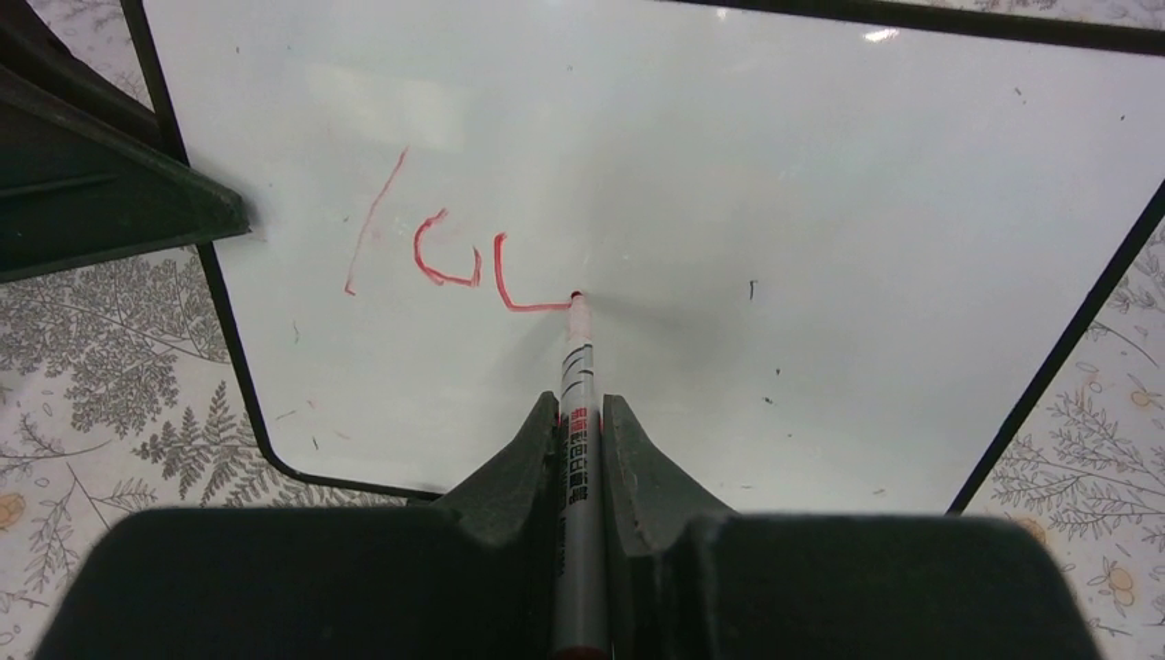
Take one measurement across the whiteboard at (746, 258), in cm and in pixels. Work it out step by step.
Real span ≈ 27.0 cm
Endpoints: (256, 229), (1096, 279)
Span in the image = sqrt((1096 - 256)^2 + (279 - 229)^2) = 841 px
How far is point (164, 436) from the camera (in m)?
0.304
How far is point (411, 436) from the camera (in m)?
0.250
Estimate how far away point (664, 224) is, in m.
0.185
